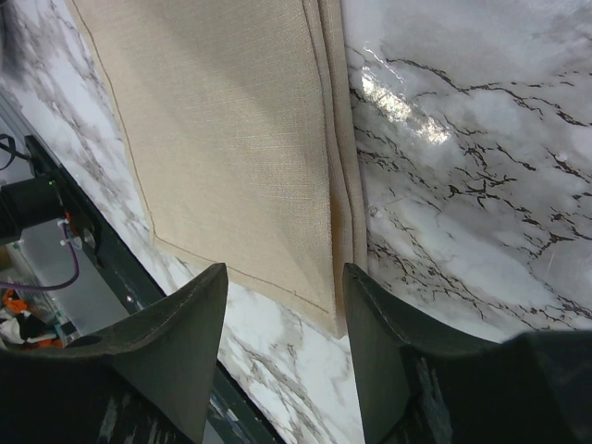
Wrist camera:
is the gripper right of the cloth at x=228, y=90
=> yes
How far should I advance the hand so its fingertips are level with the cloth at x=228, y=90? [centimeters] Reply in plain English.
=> Along the tool axis, the cloth at x=228, y=90 sits beyond the tool tip by 12.5 cm.
